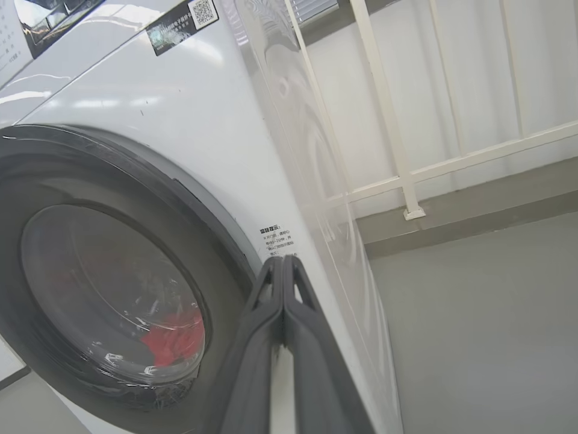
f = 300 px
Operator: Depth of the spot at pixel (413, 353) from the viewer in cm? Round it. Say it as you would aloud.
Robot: Sixty-nine centimetres.
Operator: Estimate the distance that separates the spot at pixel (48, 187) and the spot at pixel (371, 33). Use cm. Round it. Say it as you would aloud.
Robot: One hundred four centimetres.
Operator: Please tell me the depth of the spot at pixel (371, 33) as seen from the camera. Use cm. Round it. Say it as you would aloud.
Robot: One hundred one centimetres.
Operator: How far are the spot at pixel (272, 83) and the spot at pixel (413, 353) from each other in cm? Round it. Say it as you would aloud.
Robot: Sixty-seven centimetres.
